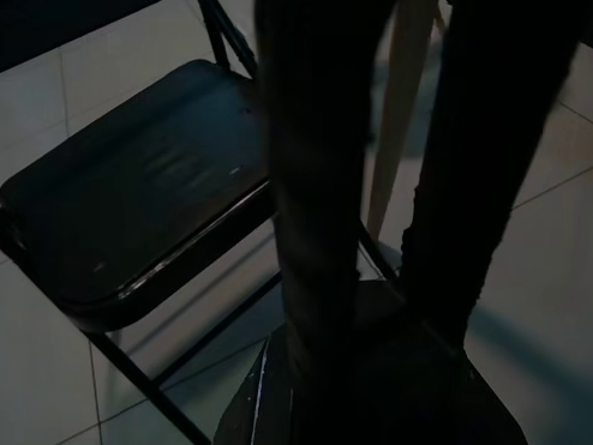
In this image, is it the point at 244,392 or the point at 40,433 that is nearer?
the point at 244,392

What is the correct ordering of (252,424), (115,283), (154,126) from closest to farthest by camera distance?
(252,424) → (115,283) → (154,126)

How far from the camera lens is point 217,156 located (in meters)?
0.593

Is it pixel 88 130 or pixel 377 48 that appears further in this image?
pixel 88 130

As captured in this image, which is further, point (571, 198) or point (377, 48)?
point (571, 198)

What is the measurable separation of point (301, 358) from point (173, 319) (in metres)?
0.901

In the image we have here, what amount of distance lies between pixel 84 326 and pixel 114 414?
0.412 meters

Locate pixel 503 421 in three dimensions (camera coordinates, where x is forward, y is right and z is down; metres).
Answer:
(0.069, 0.031, 0.029)

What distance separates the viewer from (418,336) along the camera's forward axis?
0.218 ft

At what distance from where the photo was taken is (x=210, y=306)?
0.917 meters

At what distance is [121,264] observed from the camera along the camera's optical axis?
51.1 centimetres

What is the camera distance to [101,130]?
73.3 centimetres

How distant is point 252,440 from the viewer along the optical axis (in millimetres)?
69

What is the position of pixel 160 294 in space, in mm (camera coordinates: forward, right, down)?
(509, -141, 75)

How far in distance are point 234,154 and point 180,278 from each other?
0.165m

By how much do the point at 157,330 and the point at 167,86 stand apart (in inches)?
17.36

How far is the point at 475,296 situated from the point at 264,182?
0.487 m

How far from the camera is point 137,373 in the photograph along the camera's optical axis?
0.656m

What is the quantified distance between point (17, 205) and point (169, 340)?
0.367 metres

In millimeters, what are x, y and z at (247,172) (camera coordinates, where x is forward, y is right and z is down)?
(559, -55, -57)

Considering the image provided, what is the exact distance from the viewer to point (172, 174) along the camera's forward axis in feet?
1.948

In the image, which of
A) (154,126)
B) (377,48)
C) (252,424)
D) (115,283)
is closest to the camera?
(377,48)

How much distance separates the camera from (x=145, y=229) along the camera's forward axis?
538 mm
